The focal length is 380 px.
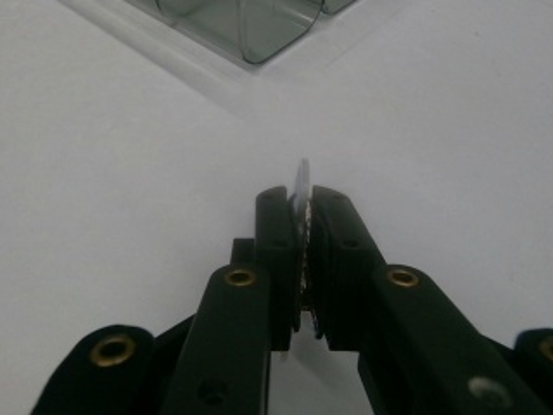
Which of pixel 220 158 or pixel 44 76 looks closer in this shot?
pixel 220 158

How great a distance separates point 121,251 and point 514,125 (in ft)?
0.554

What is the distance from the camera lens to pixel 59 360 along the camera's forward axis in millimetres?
110

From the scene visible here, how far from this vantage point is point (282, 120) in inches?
6.46

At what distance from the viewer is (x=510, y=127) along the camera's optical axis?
6.46 inches

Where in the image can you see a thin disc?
(301, 184)

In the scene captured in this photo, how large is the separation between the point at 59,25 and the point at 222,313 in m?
0.215

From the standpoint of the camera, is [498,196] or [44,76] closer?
[498,196]

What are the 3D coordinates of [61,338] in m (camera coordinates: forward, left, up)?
(0.114, 0.066, -0.040)

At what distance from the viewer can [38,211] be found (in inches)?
5.41

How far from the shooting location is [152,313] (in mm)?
118

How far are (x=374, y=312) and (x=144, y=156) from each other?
0.117 m

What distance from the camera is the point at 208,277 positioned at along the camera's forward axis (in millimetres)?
123

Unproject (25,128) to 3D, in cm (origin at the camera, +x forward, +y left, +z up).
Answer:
(15.9, 10.9, 3.4)

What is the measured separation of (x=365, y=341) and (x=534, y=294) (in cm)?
8.2

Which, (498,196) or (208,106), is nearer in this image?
(498,196)

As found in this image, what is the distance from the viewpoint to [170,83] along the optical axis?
17.6cm

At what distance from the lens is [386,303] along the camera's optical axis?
0.207ft
